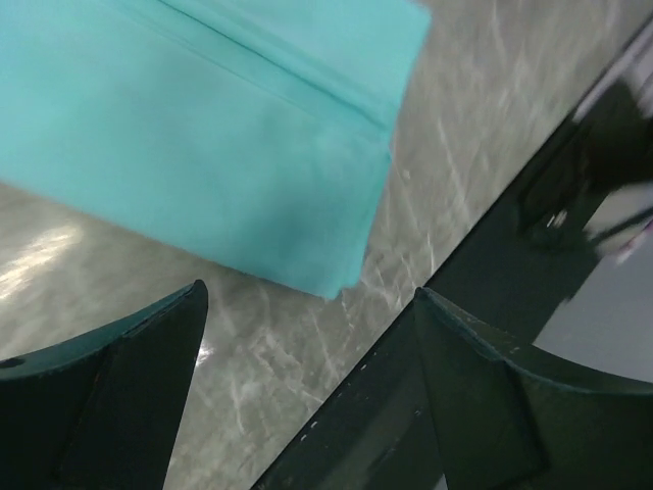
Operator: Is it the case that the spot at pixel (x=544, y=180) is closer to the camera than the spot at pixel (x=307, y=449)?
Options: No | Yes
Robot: No
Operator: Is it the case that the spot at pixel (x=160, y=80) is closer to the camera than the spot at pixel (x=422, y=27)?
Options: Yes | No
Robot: Yes
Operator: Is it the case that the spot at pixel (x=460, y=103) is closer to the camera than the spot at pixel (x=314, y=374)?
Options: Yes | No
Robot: No
